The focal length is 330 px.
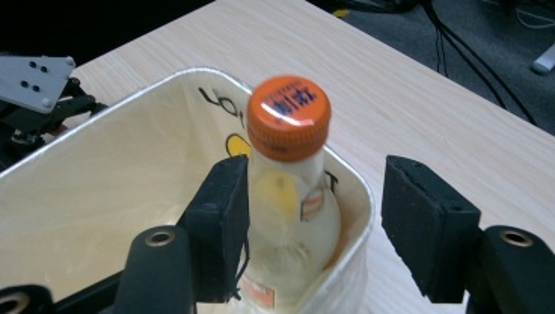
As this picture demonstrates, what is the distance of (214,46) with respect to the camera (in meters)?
0.457

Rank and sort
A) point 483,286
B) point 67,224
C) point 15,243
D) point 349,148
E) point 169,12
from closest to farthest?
point 483,286
point 15,243
point 67,224
point 349,148
point 169,12

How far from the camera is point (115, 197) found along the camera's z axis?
0.235 metres

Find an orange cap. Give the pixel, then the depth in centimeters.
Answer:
(288, 126), 11.7 centimeters

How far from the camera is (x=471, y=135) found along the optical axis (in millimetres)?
367

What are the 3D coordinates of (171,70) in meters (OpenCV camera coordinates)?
(-0.138, -0.113, 0.430)

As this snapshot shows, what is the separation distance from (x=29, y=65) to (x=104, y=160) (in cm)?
10.4

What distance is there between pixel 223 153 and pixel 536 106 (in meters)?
1.391

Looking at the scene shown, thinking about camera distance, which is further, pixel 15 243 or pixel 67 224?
pixel 67 224

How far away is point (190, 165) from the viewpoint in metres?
0.277

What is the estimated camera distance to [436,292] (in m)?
0.073

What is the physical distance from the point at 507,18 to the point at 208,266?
1949 millimetres

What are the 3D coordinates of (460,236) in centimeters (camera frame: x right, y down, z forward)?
(3.9, 1.7, 6.9)

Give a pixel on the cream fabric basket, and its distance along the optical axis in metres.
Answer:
(82, 195), 0.212 metres

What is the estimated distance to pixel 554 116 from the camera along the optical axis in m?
1.172

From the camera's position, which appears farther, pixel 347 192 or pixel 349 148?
pixel 349 148

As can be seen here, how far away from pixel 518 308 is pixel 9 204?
218 millimetres

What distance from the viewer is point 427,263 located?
7.4cm

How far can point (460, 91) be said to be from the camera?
40.7 centimetres
